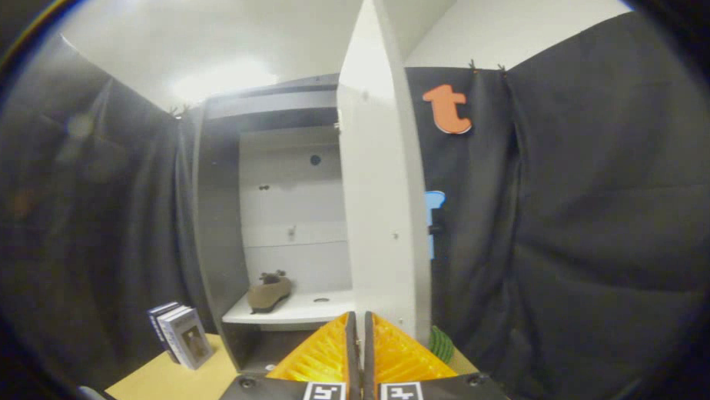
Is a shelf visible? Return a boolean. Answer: true
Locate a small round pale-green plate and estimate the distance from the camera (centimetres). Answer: This photo doesn't show any small round pale-green plate.
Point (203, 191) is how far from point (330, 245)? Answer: 45 cm
